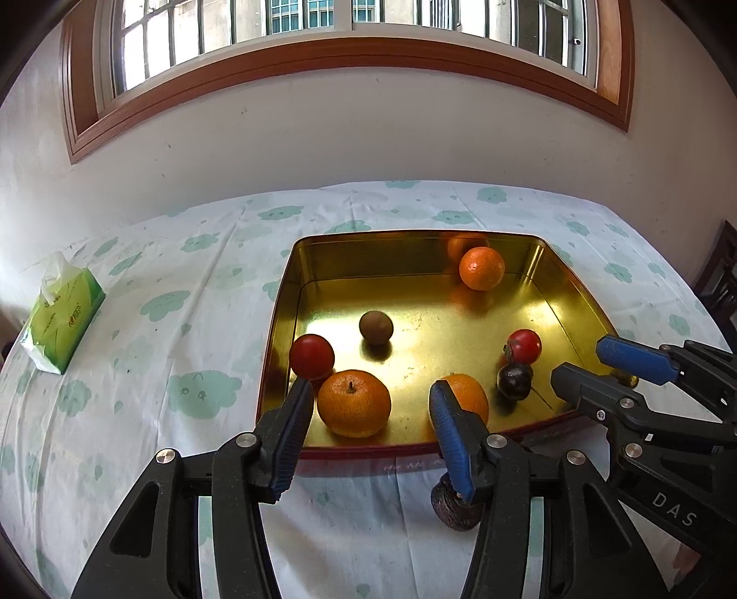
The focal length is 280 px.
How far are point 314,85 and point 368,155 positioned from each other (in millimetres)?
189

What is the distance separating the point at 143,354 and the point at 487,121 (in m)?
0.696

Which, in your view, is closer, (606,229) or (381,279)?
(381,279)

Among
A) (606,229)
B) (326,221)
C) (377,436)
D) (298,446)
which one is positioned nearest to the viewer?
(298,446)

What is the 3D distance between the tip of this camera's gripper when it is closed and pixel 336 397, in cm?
2.6

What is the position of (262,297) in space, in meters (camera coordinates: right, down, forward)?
(-0.101, -0.013, 0.251)

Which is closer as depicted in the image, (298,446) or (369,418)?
(298,446)

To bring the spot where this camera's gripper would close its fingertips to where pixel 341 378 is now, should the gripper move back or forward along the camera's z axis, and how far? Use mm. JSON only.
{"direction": "forward", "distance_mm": 23}

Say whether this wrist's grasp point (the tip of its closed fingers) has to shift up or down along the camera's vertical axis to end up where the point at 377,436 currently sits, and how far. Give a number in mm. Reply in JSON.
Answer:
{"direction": "down", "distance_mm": 41}

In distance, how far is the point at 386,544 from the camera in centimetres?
11.3

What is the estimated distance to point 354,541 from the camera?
0.115m

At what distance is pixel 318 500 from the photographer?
0.433ft

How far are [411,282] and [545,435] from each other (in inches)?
6.92

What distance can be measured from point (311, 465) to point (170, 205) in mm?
680

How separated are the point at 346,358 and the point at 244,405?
0.081 m

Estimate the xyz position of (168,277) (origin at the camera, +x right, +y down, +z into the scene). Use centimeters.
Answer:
(-24.7, -4.2, 28.0)

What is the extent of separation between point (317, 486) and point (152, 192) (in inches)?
28.43

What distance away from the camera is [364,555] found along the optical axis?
10.8cm

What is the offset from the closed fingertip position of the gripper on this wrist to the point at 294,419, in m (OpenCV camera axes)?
(-0.025, 0.001, -0.043)

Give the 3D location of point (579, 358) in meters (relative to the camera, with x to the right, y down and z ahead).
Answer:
(0.179, 0.040, 0.193)

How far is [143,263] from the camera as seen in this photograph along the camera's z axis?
0.309 m

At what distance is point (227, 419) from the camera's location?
0.544ft

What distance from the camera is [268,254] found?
0.303 metres

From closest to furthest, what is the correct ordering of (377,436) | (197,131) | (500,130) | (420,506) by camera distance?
1. (420,506)
2. (377,436)
3. (197,131)
4. (500,130)

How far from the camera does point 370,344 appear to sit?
0.211 m

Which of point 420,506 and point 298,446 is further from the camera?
point 420,506

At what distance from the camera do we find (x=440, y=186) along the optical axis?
43.3 cm
